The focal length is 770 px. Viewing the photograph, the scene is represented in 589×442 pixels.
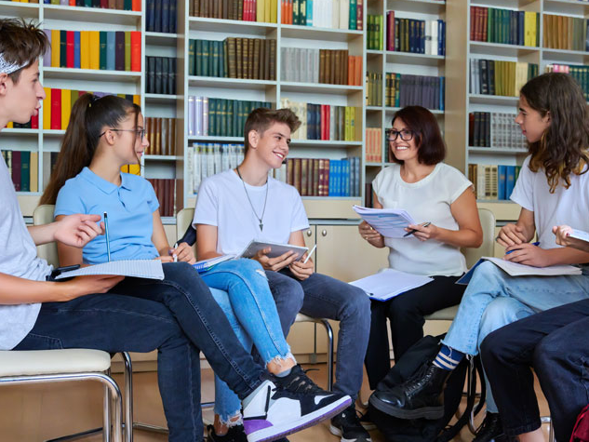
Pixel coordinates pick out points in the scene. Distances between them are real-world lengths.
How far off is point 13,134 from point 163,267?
2606 mm

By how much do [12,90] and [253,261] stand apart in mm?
870

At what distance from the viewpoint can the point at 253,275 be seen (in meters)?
2.29

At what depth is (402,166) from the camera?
120 inches

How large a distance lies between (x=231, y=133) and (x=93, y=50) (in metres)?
0.84

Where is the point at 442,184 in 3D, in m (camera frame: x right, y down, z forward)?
(0.56, -0.14, 2.90)

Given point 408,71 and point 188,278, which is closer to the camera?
point 188,278

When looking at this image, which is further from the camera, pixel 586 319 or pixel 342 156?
pixel 342 156

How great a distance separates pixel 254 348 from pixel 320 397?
40cm

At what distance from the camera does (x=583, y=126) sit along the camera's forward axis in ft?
7.75

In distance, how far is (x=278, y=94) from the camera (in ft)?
14.5

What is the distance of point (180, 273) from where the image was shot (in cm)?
202

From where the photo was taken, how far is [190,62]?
4300 mm

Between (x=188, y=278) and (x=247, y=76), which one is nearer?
(x=188, y=278)

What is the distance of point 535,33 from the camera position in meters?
4.87

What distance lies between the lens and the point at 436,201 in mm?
2885

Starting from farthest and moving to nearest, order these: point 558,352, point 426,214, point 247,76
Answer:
point 247,76 → point 426,214 → point 558,352

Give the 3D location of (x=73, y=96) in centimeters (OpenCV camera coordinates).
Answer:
(-117, -66, 425)

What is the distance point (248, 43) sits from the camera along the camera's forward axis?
14.4 feet

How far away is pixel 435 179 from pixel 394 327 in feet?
2.06

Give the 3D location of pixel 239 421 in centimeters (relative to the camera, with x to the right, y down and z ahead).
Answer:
(-17, 62, 236)

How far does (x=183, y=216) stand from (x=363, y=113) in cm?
194

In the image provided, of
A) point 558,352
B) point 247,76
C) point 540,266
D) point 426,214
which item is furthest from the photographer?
point 247,76
